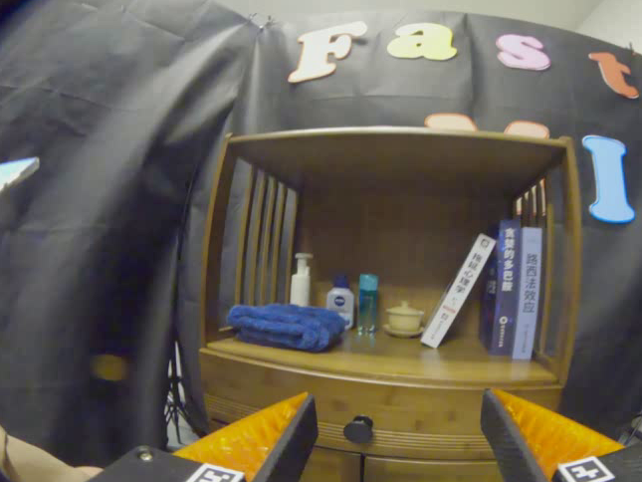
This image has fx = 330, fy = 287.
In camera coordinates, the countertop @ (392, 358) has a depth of 46.6 cm.
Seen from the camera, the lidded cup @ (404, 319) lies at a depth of 61.4 cm.
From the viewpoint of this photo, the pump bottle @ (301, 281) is 72.5 cm away.
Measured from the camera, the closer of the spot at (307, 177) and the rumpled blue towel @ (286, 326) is the rumpled blue towel @ (286, 326).
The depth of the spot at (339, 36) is 107.3 cm.
